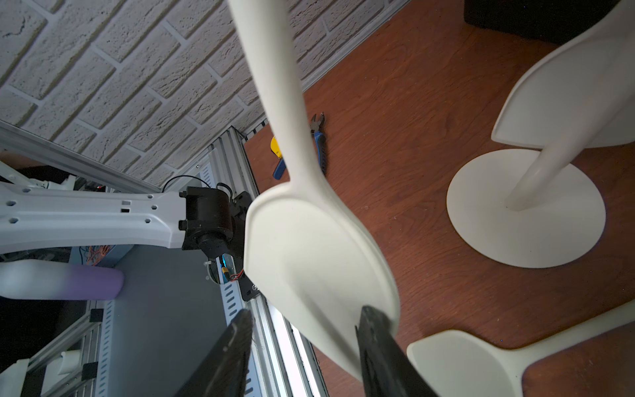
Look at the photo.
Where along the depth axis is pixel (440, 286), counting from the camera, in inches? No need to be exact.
About 11 in.
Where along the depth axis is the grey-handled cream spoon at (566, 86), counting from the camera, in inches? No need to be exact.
About 6 in.
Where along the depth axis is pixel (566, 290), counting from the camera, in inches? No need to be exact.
About 9 in.
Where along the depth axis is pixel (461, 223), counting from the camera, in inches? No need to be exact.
About 11 in.
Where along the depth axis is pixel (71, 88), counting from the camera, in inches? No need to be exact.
About 16 in.
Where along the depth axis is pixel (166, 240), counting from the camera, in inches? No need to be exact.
About 12 in.
